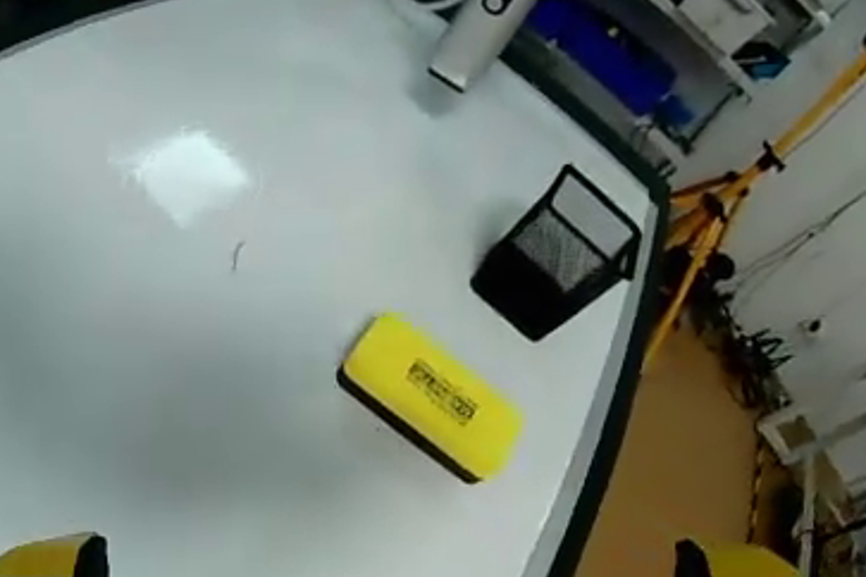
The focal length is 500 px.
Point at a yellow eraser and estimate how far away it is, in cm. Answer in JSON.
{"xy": [397, 370], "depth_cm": 28.2}
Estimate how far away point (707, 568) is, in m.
0.07
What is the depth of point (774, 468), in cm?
191.7
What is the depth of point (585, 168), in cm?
57.6
